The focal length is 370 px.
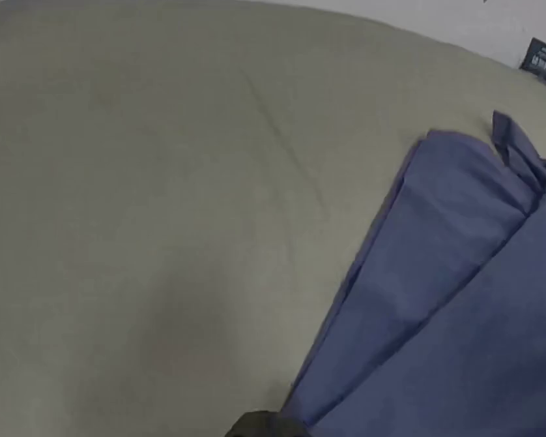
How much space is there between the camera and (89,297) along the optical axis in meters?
0.206

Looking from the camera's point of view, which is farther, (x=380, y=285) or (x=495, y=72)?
(x=495, y=72)

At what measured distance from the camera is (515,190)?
1.165 ft

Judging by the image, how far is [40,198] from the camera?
25.5cm

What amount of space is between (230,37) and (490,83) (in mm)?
544

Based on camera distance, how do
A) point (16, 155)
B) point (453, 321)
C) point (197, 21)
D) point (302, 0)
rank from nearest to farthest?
point (453, 321)
point (16, 155)
point (197, 21)
point (302, 0)

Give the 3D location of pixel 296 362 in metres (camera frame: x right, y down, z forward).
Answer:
(0.014, 0.082, 0.199)

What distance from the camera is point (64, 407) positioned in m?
0.158

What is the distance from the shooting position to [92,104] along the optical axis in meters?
0.359

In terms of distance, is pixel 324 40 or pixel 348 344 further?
pixel 324 40

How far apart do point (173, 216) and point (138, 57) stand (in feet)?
1.040

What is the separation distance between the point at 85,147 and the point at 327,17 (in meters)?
0.702

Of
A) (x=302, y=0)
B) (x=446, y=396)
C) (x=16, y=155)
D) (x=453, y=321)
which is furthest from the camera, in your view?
(x=302, y=0)

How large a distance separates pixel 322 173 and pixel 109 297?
203 millimetres

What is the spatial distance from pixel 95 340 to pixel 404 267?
214 millimetres

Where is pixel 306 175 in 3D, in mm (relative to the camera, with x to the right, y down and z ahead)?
(29, -37, 317)

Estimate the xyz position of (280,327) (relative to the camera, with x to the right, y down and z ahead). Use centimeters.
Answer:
(0.4, 6.5, 21.3)

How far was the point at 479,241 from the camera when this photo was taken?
295mm

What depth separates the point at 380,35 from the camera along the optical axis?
75.5 centimetres

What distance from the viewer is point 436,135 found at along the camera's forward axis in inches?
15.84

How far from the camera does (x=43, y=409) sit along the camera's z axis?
0.154m

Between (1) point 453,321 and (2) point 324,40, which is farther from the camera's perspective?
(2) point 324,40

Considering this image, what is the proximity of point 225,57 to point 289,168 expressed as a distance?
263 mm
